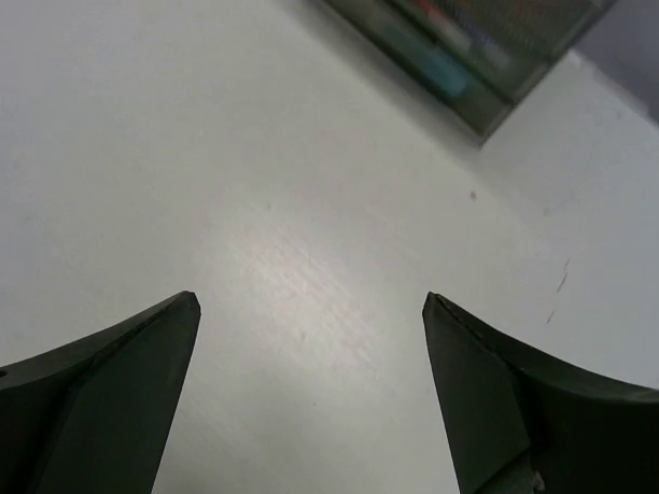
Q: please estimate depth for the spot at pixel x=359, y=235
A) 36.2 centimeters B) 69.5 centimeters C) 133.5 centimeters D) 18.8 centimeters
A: A
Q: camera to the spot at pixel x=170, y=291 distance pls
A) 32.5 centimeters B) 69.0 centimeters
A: A
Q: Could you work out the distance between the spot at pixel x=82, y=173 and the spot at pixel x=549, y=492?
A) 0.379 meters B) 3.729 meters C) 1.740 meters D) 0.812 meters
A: A
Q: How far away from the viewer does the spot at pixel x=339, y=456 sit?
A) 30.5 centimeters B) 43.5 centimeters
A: A
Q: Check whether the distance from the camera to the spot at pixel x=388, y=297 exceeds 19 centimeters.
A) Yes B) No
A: A
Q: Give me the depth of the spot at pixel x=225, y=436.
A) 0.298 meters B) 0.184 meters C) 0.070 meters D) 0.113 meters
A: A
